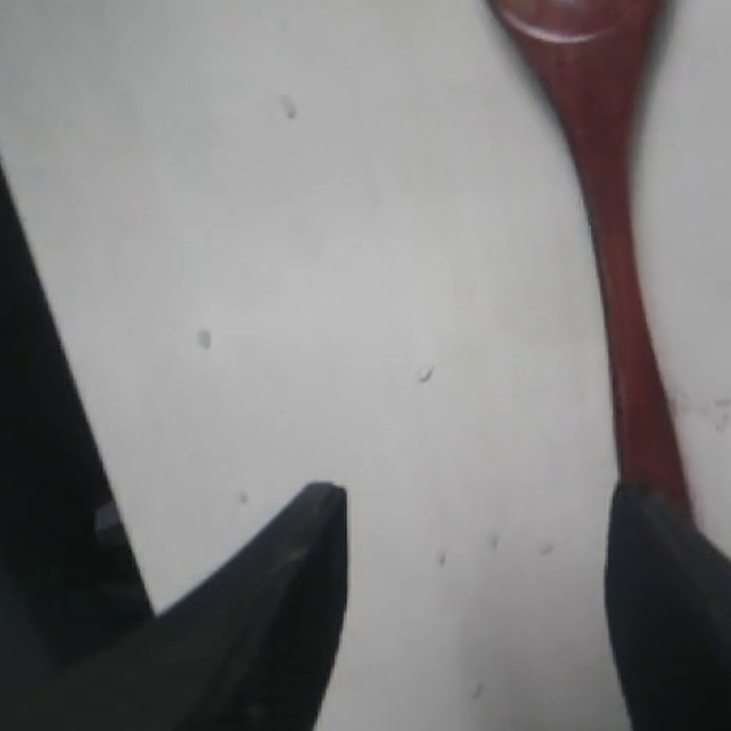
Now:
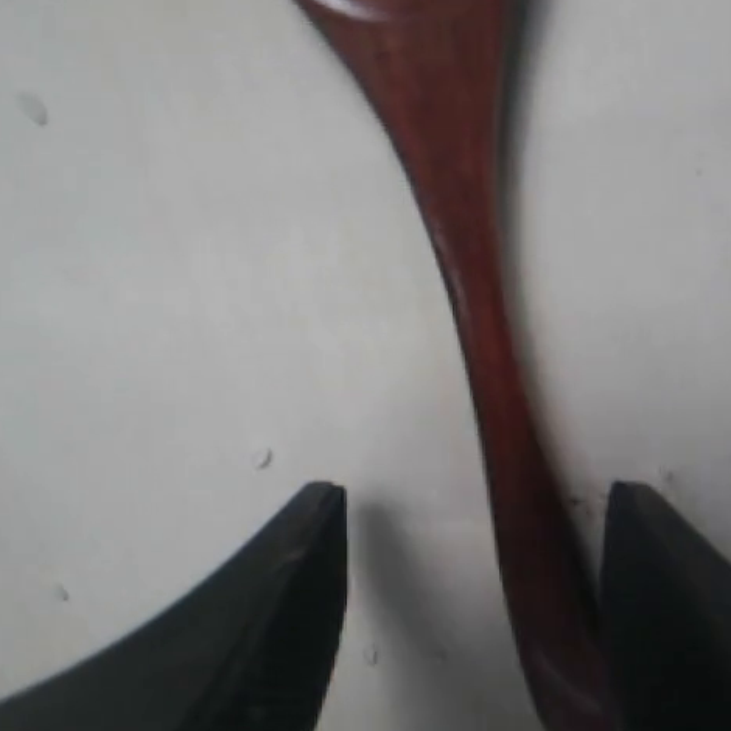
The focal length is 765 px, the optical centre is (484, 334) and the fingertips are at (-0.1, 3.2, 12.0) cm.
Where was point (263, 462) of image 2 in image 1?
[425, 376]
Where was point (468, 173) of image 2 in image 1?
[615, 142]
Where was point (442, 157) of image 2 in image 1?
[596, 132]
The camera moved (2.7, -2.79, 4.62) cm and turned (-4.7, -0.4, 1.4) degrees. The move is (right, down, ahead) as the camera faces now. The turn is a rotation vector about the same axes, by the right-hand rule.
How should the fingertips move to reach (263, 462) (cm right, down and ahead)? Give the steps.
Match in image 1: (425, 376)
Lens distortion: small
With the camera's turn undone = (425, 376) rotated by (4.7, 0.4, -1.4) degrees = (431, 315)
Shift in x = 431 - 263 = 168 px
Pixels from centre = 431 - 484 = -53 px
Depth = (focal length * move right - pixels from centre * move ahead) / shift = (765 * 2.7 - (-53) * 4.62) / 168 = (2065.5 - (-244.86)) / 168 = 2310.36 / 168 = 13.8 cm
Right of the camera = (x - centre x) * depth / focal length = (263 - 484) * 13.8 / 765 = -4.0 cm
Down from the camera = (y - centre y) * depth / focal length = (462 - 334) * 13.8 / 765 = 2.3 cm
Offset = (right, down, depth) - fingertips = (-4.0, 2.3, 13.8) - (-0.1, 3.2, 12.0) = (-3.9, -0.9, 1.8) cm
Between the fingers? no
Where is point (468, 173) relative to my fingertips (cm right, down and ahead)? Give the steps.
Match in image 1: (615, 142)
Lens distortion: small
With the camera's turn undone = (615, 142) rotated by (4.7, 0.4, -1.4) degrees = (618, 70)
Shift in x = 618 - 468 = 150 px
Pixels from centre = 618 - 484 = 134 px
Depth = (focal length * move right - pixels from centre * move ahead) / shift = (765 * 2.7 - 134 * 4.62) / 150 = (2065.5 - 619.08) / 150 = 1446.42 / 150 = 9.6 cm
Right of the camera = (x - centre x) * depth / focal length = (468 - 484) * 9.6 / 765 = -0.2 cm
Down from the camera = (y - centre y) * depth / focal length = (173 - 334) * 9.6 / 765 = -2.0 cm
Offset = (right, down, depth) - fingertips = (-0.2, -2.0, 9.6) - (-0.1, 3.2, 12.0) = (-0.1, -5.2, -2.4) cm
Between the fingers? no
